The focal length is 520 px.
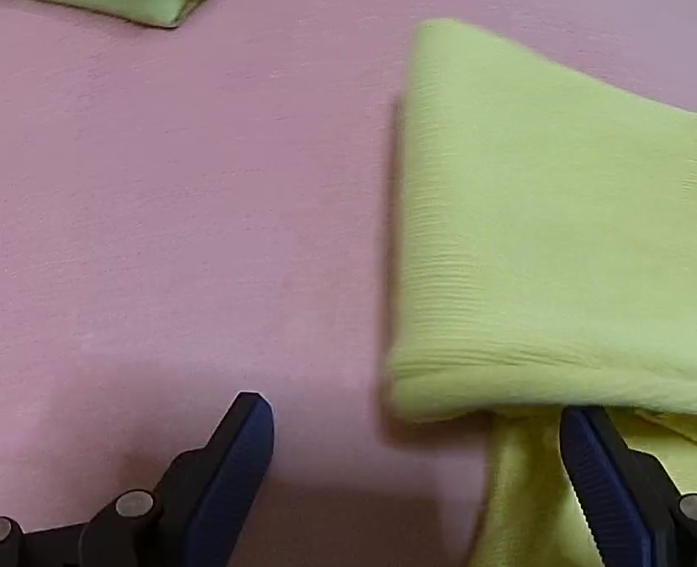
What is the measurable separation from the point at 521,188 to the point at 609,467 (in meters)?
0.080

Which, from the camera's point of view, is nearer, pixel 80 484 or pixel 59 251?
pixel 80 484

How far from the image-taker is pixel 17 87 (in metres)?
0.163

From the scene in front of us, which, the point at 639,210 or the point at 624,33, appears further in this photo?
the point at 624,33

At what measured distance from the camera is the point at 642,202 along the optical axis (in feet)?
0.447

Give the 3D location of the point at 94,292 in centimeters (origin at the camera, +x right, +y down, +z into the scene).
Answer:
(-7.3, 0.3, 13.7)

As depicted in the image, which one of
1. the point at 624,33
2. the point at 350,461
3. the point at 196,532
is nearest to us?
the point at 196,532

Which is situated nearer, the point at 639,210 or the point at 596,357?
the point at 596,357

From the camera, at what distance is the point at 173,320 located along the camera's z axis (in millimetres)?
138

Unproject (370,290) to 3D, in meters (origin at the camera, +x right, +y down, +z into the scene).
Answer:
(0.006, 0.002, 0.152)

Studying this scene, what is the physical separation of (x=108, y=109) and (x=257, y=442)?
0.421 ft

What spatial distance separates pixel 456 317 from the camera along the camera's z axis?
120 millimetres

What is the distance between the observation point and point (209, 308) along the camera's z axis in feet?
0.465

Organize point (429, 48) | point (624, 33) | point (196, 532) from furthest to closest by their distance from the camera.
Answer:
1. point (624, 33)
2. point (429, 48)
3. point (196, 532)

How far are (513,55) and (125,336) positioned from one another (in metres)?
0.150

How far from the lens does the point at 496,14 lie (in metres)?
0.221

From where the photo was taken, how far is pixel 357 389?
13.9 cm

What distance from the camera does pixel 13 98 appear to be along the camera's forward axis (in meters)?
0.160

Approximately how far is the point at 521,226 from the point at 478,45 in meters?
0.071

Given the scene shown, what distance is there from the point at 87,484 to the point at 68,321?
45 millimetres

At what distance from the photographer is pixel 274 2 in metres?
0.200

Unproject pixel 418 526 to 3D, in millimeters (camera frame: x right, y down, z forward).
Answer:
(17, 64, 126)

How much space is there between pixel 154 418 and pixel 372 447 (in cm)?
5.8
